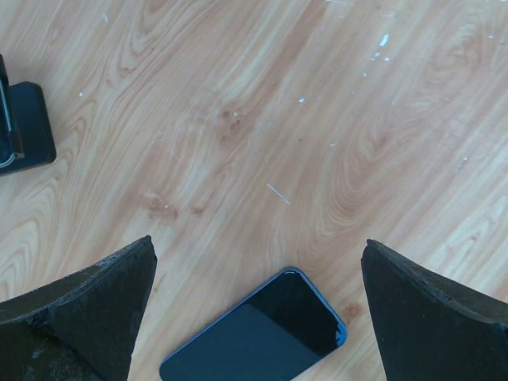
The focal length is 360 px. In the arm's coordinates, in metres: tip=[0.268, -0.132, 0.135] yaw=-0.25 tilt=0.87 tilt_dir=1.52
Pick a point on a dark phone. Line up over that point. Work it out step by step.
Dark phone: pixel (256, 342)
Spot straight below the gripper: (296, 219)
Error right in the image ≈ -0.028 m
Error up in the image ≈ -0.097 m
Image right, in the arm's axes = (cos(yaw), sin(yaw)) = (cos(-0.25), sin(-0.25)) = (0.969, -0.247)
Image up, in the arm's axes = (-sin(yaw), cos(yaw)) = (0.247, 0.969)
Move = error right × image right + error up × image up = -0.028 × (0.969, -0.247) + (-0.097) × (0.247, 0.969) = (-0.051, -0.087) m
Target = tip + move = (0.268, -0.132) + (-0.051, -0.087) = (0.217, -0.219) m
Length of the move = √((-0.051)² + (-0.087)²) = 0.101 m
Lined up before the move (within 0.02 m)? 0.101 ≥ 0.02, so no
